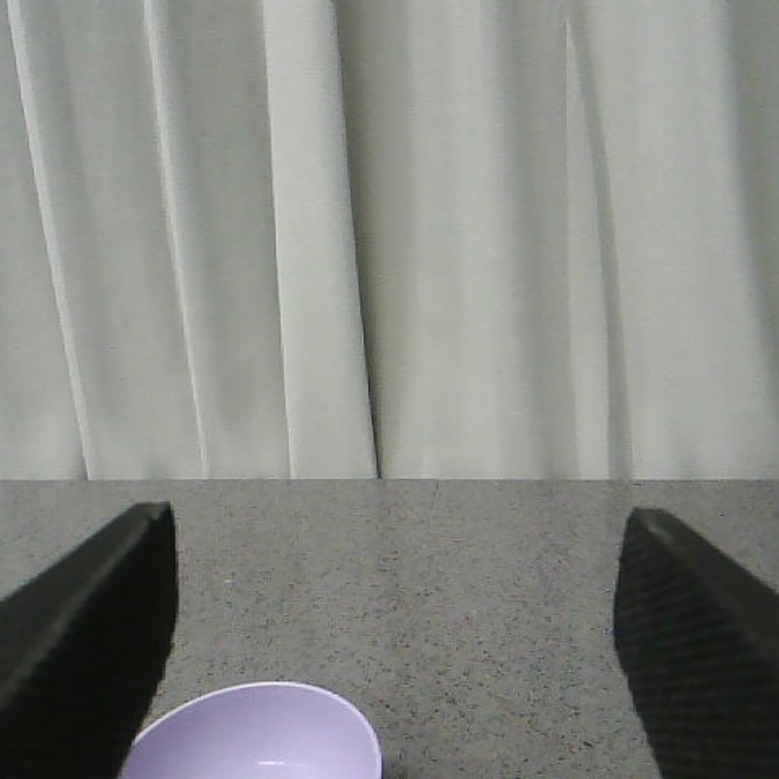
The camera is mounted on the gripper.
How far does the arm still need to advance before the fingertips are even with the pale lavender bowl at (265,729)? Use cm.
24.2 cm
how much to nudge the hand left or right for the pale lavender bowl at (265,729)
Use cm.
Left 7.3 cm
